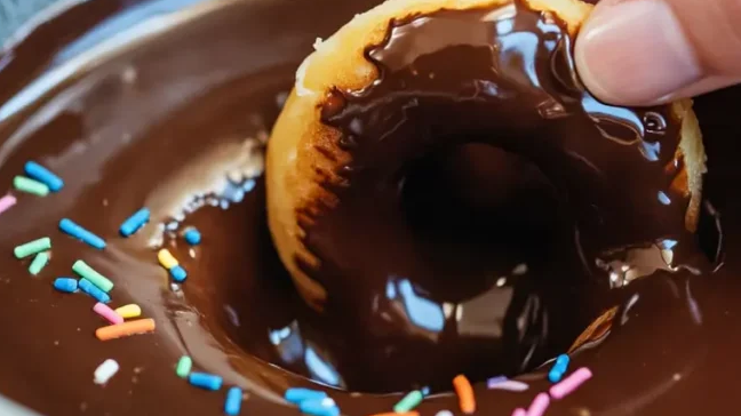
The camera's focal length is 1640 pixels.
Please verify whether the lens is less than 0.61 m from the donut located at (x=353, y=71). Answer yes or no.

Yes

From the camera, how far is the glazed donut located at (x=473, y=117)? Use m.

0.248

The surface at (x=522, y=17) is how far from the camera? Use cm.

24.5

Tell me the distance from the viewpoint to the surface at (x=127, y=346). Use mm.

237

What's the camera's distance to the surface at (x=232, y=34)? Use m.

0.302

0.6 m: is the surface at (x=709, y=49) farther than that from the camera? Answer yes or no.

No

